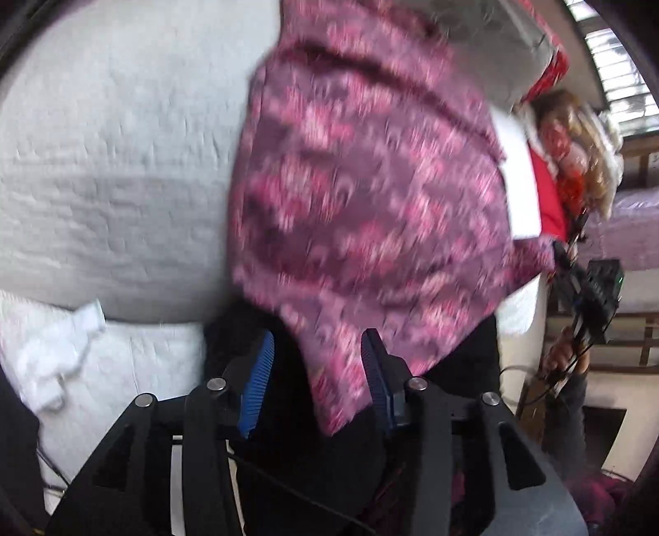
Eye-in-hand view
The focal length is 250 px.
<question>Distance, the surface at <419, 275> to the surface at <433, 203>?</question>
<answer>About 8.3 cm apart.</answer>
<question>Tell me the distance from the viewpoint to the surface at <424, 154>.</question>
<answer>24.8 cm, roughly.</answer>
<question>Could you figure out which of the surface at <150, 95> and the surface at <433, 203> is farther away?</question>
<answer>The surface at <433, 203> is the farther one.</answer>
